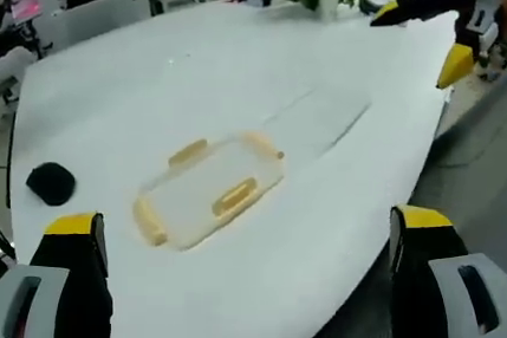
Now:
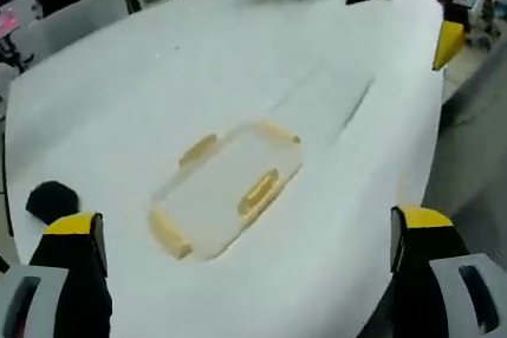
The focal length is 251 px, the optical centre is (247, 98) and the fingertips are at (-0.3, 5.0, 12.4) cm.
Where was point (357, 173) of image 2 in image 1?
[335, 191]
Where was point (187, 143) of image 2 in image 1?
[180, 145]
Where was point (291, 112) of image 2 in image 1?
[283, 127]
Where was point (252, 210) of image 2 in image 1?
[226, 213]
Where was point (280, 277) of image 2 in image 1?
[242, 276]
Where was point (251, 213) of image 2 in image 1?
[224, 215]
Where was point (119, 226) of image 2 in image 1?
[108, 210]
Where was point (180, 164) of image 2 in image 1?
[169, 163]
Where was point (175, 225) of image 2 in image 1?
[155, 216]
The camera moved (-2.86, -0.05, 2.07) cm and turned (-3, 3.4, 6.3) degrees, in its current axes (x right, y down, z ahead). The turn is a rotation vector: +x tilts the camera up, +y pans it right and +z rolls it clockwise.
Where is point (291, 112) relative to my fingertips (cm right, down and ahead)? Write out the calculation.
Match in image 1: (283, 127)
Lens distortion: small
Corrected for the turn = (283, 127) rotated by (3, -3.4, -6.3) degrees = (270, 110)
Shift in x = 270 - 291 = -21 px
Pixels from centre = 270 - 247 = 23 px
Depth = (focal length * move right - pixels from centre * move ahead) / shift = (251 * (-2.86) - 23 * 2.07) / (-21) = (-717.86 - 47.61) / (-21) = -765.47 / (-21) = 36.5 cm
Right of the camera = (x - centre x) * depth / focal length = (291 - 247) * 36.5 / 251 = 6.4 cm
Down from the camera = (y - centre y) * depth / focal length = (112 - 98) * 36.5 / 251 = 2.0 cm
From the fingertips = (right, down, depth) - fingertips = (6.4, 2.0, 36.5) - (-0.3, 5.0, 12.4) = (6.7, -3.0, 24.1) cm
Between the fingers? no
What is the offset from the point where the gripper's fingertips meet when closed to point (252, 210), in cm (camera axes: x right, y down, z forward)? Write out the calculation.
Match in image 1: (226, 213)
Lens distortion: small
Corrected for the turn = (226, 213) rotated by (3, -3.4, -6.3) degrees = (223, 200)
Shift in x = 223 - 252 = -29 px
Pixels from centre = 223 - 247 = -24 px
Depth = (focal length * move right - pixels from centre * move ahead) / shift = (251 * (-2.86) - (-24) * 2.07) / (-29) = (-717.86 - (-49.68)) / (-29) = -668.18 / (-29) = 23.0 cm
Right of the camera ≈ 0.5 cm
Down from the camera ≈ 11.1 cm
From the fingertips = (right, down, depth) - fingertips = (0.5, 11.1, 23.0) - (-0.3, 5.0, 12.4) = (0.8, 6.1, 10.6) cm
Between the fingers? no
